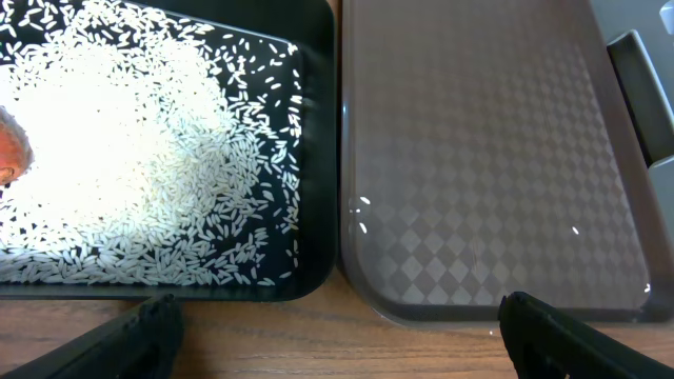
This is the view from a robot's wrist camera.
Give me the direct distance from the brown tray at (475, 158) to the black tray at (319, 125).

13.1 cm.

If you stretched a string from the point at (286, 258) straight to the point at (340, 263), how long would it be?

3.2 cm.

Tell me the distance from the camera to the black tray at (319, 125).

21.3 cm.

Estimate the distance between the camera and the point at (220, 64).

21.8 cm.

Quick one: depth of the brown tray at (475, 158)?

26.7 cm.

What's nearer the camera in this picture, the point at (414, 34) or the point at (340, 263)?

The point at (340, 263).

